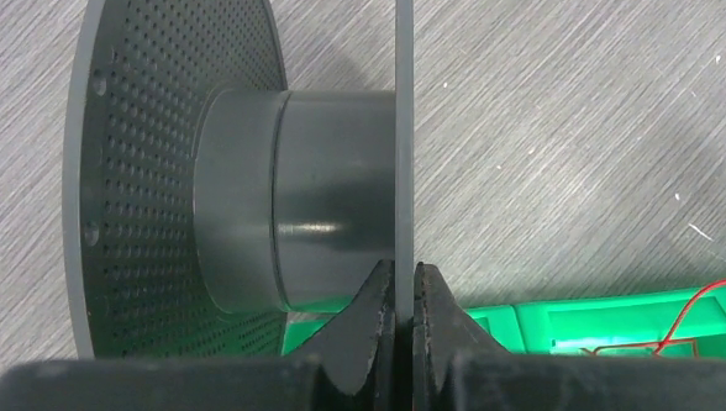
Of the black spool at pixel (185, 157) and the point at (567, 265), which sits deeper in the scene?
point at (567, 265)
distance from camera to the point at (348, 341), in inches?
3.5
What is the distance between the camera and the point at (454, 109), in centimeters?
31.3
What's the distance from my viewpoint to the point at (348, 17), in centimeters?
31.9
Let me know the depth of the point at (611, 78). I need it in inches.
12.1
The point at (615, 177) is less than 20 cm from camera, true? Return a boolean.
false
